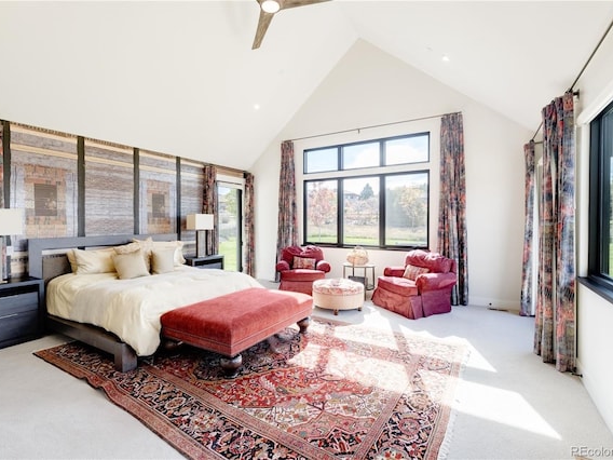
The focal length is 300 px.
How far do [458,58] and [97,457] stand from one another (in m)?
5.06

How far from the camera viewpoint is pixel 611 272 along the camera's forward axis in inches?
96.2

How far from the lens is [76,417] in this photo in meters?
2.00

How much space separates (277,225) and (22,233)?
4.44 meters

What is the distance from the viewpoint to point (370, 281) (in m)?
5.80

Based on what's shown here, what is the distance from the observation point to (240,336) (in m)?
2.49

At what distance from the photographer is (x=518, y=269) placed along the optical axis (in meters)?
4.85

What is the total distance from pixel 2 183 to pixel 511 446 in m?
5.47

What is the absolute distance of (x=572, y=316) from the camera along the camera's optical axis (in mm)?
2754

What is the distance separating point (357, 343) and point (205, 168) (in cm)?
470

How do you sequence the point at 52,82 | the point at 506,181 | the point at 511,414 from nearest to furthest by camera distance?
the point at 511,414 < the point at 52,82 < the point at 506,181

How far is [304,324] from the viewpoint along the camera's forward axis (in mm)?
3580

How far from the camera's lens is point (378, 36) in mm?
4880

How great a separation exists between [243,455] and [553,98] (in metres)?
4.23

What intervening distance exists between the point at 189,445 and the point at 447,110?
5703 mm

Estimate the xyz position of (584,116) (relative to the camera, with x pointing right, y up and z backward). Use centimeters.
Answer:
(232, 95, -260)

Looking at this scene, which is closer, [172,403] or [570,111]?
[172,403]

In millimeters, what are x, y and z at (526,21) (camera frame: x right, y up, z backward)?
(1729, 1650, -2437)

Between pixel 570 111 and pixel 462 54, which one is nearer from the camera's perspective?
pixel 570 111

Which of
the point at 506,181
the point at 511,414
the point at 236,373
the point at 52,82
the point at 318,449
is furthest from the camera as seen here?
the point at 506,181

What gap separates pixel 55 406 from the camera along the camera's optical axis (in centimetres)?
211

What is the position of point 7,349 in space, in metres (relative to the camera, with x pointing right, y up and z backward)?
(-3.21, -1.28, -3.07)

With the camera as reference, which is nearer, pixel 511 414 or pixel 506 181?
pixel 511 414
